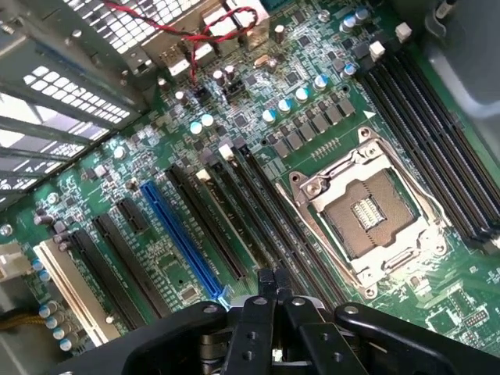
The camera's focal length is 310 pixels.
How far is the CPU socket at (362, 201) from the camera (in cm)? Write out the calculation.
Physical size ≈ 8.3 cm
Edges: (338, 160), (402, 267)
Apparent size = sqrt((402 - 338)^2 + (267 - 160)^2) = 125 px
Distance from the camera = focal length * physical size / apparent size = 310 * 8.3 / 125 = 20.6 cm
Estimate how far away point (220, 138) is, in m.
0.21
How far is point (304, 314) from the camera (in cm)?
10.4
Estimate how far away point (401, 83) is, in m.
0.20
